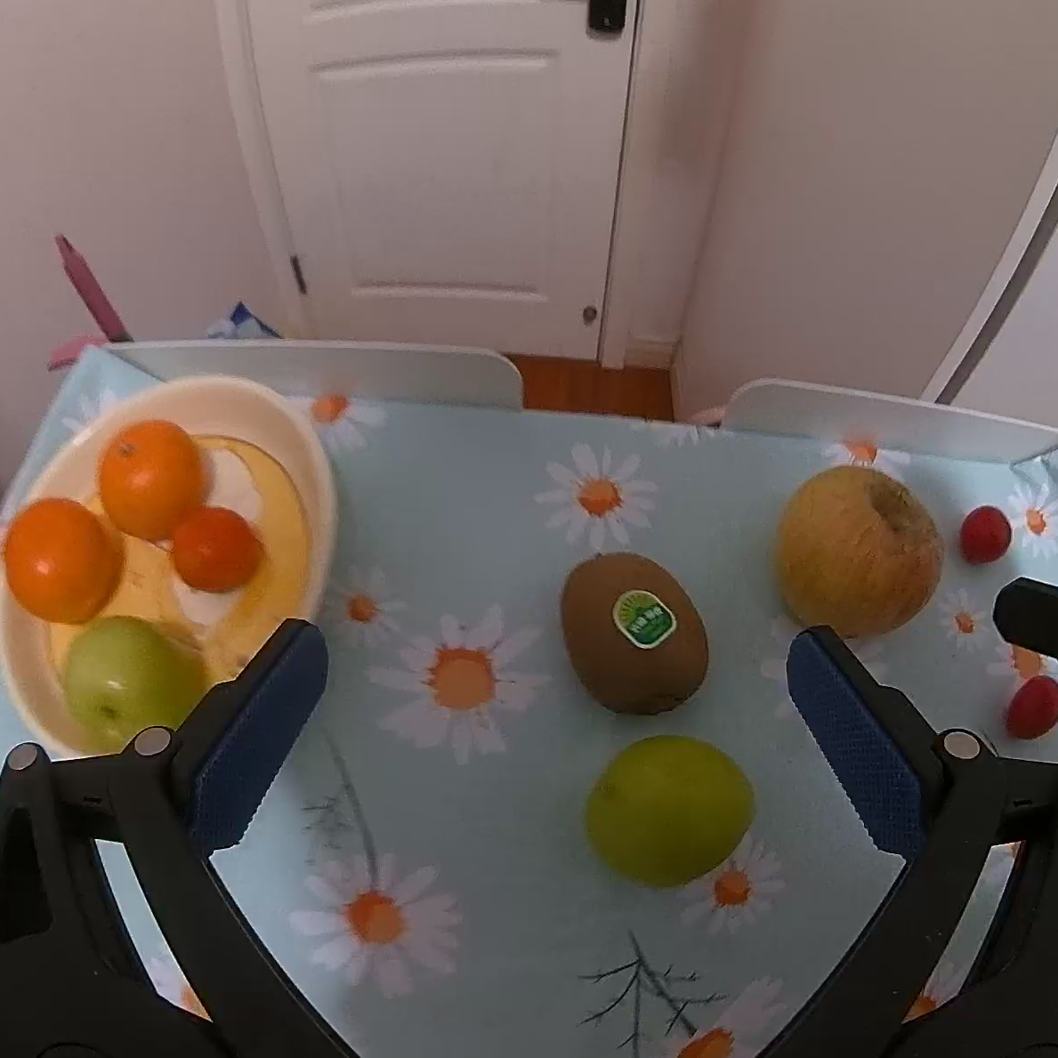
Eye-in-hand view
[request] If the arms must not cross, with one working from the image's left and the other from its right, which object goes to the left arm, the large yellow apple at pixel (859, 553) or the small tangerine at pixel (218, 550)?
[reply] the small tangerine
[request] To approach the large yellow apple at pixel (859, 553) from the side facing the kiwi, do I come in from the right or left, in the camera view?
[reply] left
[request] For someone facing the lens head-on, which arm, left or right, could reach the cream bowl at pixel (311, 459) without crossing their body?
[reply] right
[request] If this photo is mirrored horizontally, which side of the kiwi will the green apple at pixel (120, 682) be on, right or left?
[reply] right
